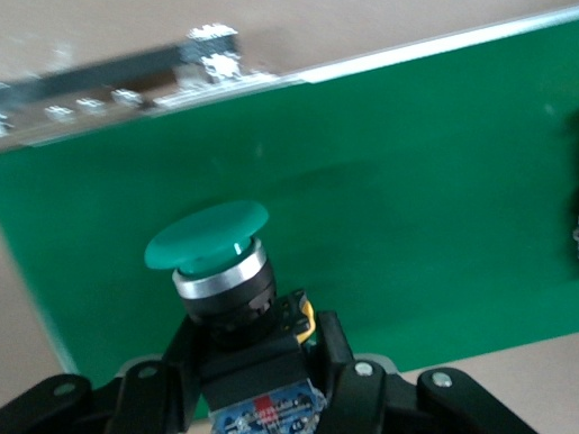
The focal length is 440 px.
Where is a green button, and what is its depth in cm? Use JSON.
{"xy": [206, 242], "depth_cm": 12.8}
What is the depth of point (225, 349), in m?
0.131
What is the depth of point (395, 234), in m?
0.190
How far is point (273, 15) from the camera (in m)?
0.230
